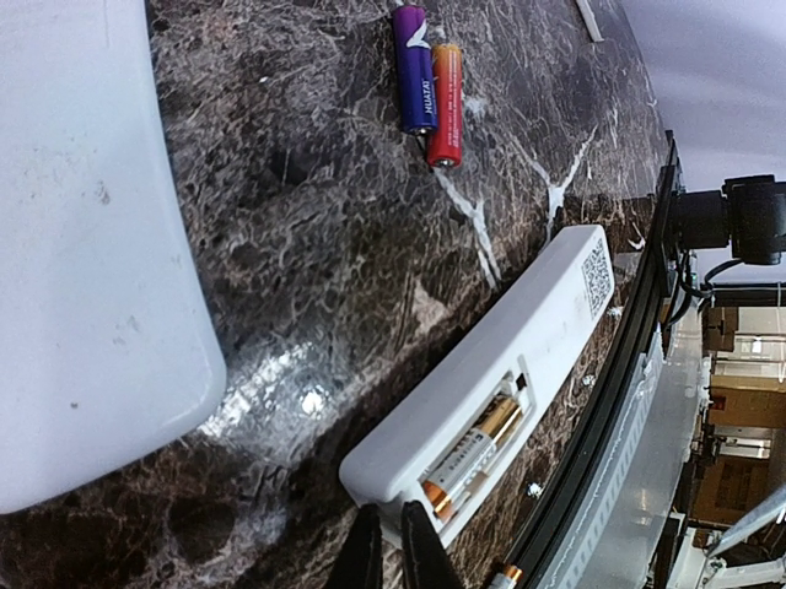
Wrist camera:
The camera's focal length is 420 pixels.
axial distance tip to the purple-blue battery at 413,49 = 66 mm.
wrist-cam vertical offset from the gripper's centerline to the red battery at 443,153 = Up by 77 mm.
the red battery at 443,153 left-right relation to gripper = Right.
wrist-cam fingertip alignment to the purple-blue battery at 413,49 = Right by 6 mm, up by 109 mm.
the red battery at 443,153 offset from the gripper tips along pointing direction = 61 mm.
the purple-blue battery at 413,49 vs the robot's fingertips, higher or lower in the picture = Higher.
